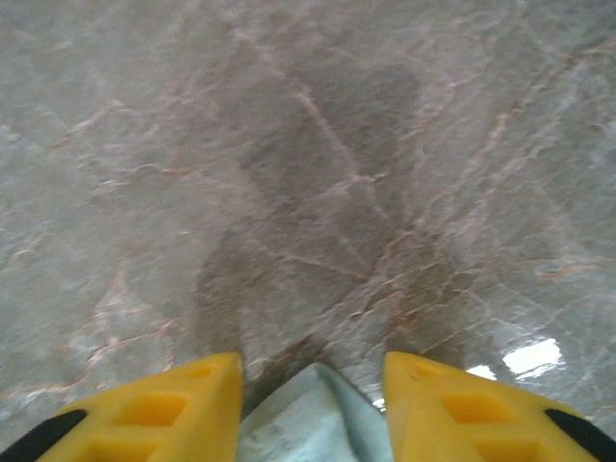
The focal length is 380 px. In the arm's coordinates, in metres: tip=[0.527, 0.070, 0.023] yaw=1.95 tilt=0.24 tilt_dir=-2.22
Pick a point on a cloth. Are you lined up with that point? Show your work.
Cloth: at (315, 419)
Spot straight below the gripper: (313, 369)
Gap right in the picture ~ 0.002 m
Gap up in the picture ~ -0.009 m
Picture right, in the arm's axes = (cos(yaw), sin(yaw)) = (cos(1.95), sin(1.95)) = (-0.370, 0.929)
Picture up, in the arm's axes = (-sin(yaw), cos(yaw)) = (-0.929, -0.370)
Move = gap right * picture right + gap up * picture up = 0.002 * (-0.370, 0.929) + (-0.009) * (-0.929, -0.370) = (0.008, 0.005) m
Goal = tip + move = (0.527, 0.070) + (0.008, 0.005) = (0.535, 0.075) m
Distance to move = sqrt(0.008**2 + 0.005**2) = 0.009 m
Lined up (within 0.02 m)? 0.009 < 0.02, so yes
